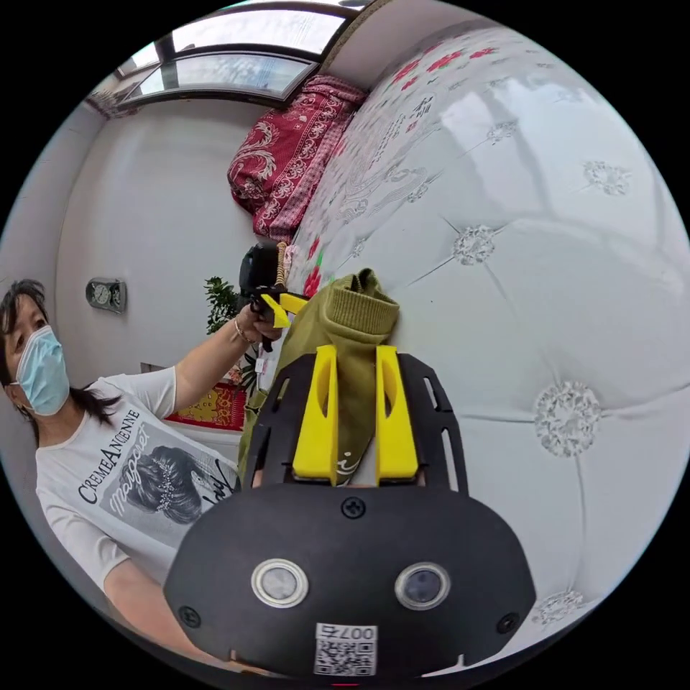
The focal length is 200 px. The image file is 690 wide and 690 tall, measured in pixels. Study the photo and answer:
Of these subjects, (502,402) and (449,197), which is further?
(449,197)

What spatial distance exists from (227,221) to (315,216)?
3.151 ft

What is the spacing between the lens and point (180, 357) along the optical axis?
133.5cm

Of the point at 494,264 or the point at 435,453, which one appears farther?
the point at 494,264

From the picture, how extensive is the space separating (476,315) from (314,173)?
1.121 metres

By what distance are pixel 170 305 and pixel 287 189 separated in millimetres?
1165

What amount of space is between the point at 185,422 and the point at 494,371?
2.493 metres

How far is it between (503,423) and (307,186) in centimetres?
115.5

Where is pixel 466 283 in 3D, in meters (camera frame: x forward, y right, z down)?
(0.113, 0.080, -0.044)

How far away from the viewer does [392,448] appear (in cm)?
6.4

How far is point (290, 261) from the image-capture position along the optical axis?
739mm

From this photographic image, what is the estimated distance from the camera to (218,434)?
5.804 feet

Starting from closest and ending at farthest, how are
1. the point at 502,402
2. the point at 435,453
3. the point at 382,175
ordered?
1. the point at 435,453
2. the point at 502,402
3. the point at 382,175

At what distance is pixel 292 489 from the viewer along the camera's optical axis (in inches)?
1.88

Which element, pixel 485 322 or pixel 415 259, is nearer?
pixel 485 322

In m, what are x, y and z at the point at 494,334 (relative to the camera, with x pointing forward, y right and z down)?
(0.094, 0.084, -0.009)

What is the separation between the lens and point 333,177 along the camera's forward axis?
0.552 metres

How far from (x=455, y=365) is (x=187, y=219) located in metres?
1.690

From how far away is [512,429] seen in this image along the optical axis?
2.97 inches

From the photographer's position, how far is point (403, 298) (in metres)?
0.167

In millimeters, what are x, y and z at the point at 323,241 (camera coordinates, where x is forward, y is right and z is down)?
(453, -54, -272)

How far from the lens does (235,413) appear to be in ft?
6.142

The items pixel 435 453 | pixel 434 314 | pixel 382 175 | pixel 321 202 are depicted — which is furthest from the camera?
pixel 321 202
